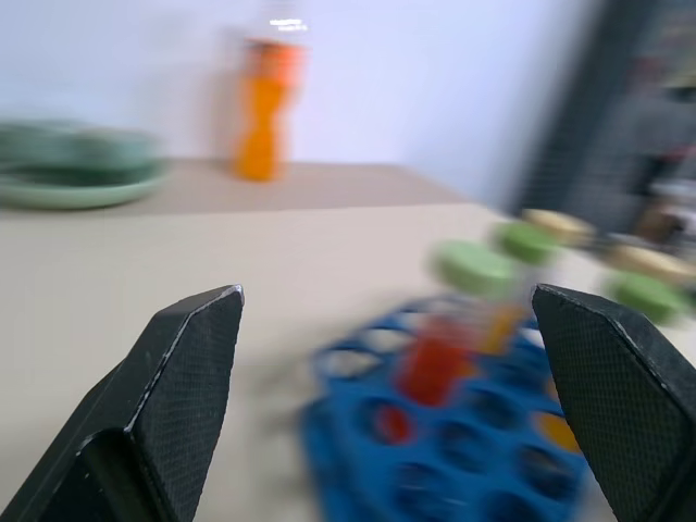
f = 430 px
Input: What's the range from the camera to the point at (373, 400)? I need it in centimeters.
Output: It's about 20.2 centimeters away.
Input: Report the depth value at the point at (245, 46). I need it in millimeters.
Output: Around 579 millimeters.
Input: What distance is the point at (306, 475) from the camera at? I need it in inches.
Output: Approximately 8.0 inches.
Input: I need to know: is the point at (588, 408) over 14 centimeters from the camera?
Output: Nope
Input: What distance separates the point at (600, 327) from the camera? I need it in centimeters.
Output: 7.4 centimeters, roughly.
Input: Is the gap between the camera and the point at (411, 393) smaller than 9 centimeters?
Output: Nope
